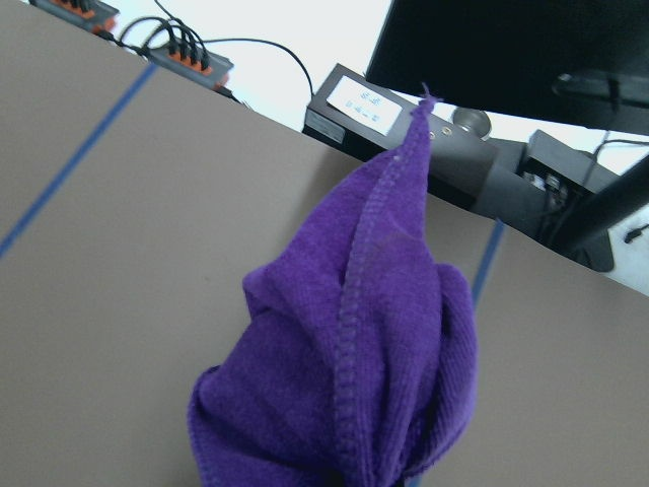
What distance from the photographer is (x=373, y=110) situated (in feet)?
1.716

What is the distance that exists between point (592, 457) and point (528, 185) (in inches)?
11.65

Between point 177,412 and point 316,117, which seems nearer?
point 177,412

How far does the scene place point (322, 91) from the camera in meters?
0.524

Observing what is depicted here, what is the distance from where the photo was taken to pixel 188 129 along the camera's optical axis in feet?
1.624

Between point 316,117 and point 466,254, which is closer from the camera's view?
point 466,254

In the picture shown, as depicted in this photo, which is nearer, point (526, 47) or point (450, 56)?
point (526, 47)

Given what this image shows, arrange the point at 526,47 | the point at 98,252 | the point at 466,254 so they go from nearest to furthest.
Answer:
the point at 526,47
the point at 98,252
the point at 466,254

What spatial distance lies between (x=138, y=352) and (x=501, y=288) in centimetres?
33.8

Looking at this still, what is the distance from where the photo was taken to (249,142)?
0.496m

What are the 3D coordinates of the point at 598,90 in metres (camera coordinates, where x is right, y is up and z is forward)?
(0.225, 0.124, 0.385)

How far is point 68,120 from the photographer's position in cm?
48.6

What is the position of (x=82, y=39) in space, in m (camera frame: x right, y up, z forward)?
(-0.276, 0.231, 0.531)

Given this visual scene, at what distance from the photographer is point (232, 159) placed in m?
0.485

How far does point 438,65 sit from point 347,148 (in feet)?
0.526

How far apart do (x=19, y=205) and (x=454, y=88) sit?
420mm

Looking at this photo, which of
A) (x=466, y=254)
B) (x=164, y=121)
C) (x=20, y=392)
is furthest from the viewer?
(x=164, y=121)

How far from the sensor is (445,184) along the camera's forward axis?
1.713 feet

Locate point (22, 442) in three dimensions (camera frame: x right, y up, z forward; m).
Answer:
(-0.237, -0.157, 0.364)

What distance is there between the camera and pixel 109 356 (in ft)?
1.300

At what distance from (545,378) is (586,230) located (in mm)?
187

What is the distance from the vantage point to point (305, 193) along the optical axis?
478 millimetres

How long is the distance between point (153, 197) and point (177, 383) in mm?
181
